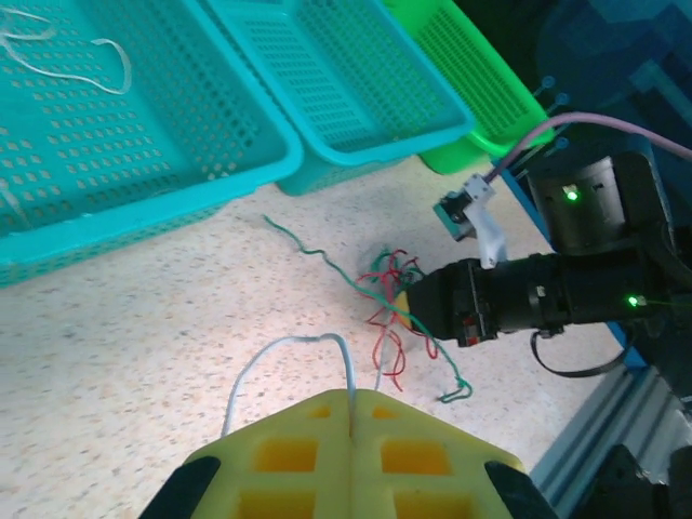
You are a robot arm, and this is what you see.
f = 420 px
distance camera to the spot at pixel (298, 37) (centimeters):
59
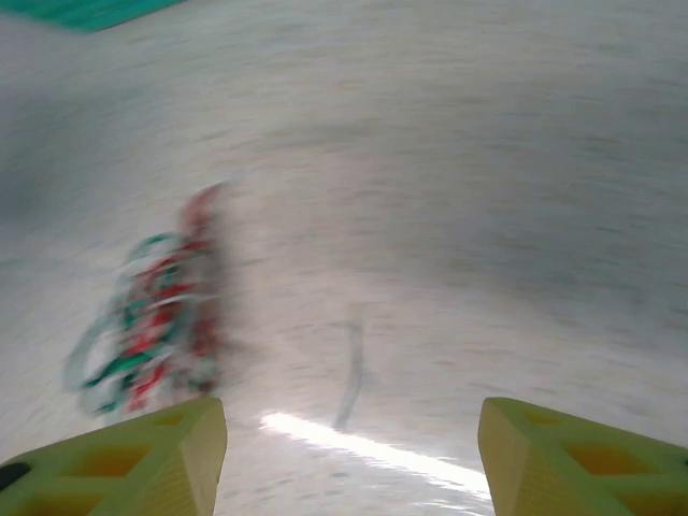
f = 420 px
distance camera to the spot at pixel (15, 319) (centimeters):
29
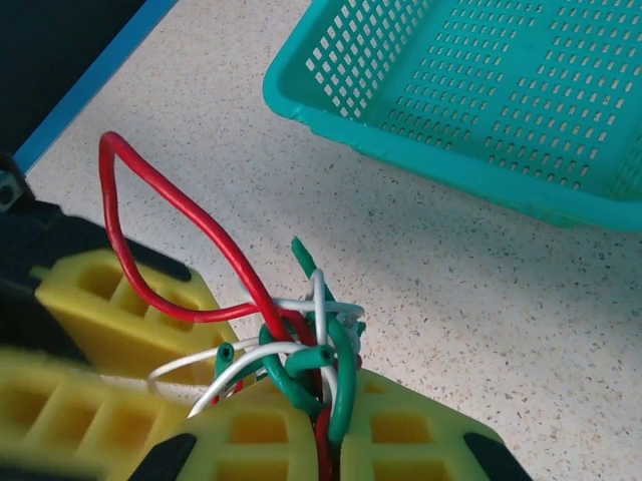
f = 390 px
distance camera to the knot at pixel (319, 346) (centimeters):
7
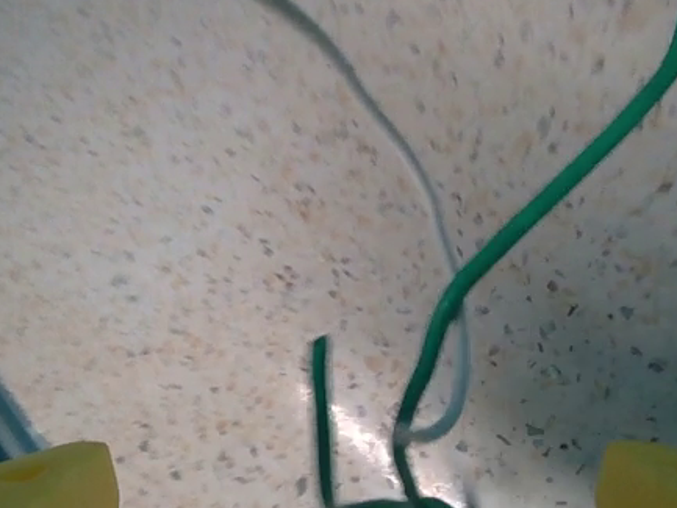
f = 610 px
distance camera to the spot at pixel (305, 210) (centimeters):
18
